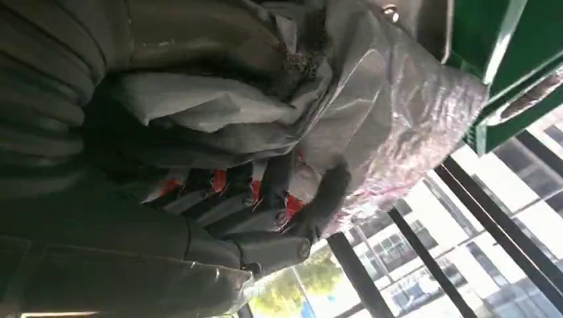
Operator: How far is the surface at (x=379, y=230) located from the surface at (x=335, y=283)?
[A] 0.70m
[B] 1.12m
Robot: [A] 0.70m
Operator: what is distance of the surface at (x=368, y=246) to the camera
[A] 4.55m
[B] 2.74m
Robot: [B] 2.74m
Operator: Let me know the depth of the surface at (x=368, y=291).
[A] 2.59m
[B] 0.89m
[C] 1.82m
[D] 1.27m
Robot: [A] 2.59m
Operator: depth from camera for the surface at (x=439, y=264)
[A] 1.72m
[B] 2.43m
Robot: [B] 2.43m
